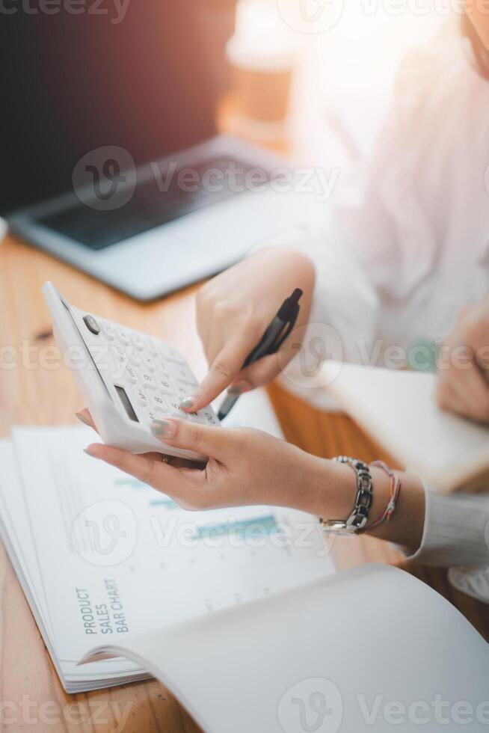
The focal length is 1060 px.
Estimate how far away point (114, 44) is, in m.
1.041
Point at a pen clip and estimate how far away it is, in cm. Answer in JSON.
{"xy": [285, 331], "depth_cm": 84.2}
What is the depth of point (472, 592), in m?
0.765
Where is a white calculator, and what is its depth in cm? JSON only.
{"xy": [125, 377], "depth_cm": 67.0}
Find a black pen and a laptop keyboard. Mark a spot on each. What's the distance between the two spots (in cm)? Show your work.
Black pen: at (269, 340), depth ≈ 82.2 cm
Laptop keyboard: at (150, 205), depth ≈ 108.3 cm
Gap in the image plane ≈ 18.5 cm
Depth gap = 108.3 - 82.2 = 26.1 cm
Straight-line distance = √(gap in the image plane² + depth gap²) = √(18.5² + 26.1²) = 32.0 cm
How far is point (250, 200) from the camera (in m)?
1.124
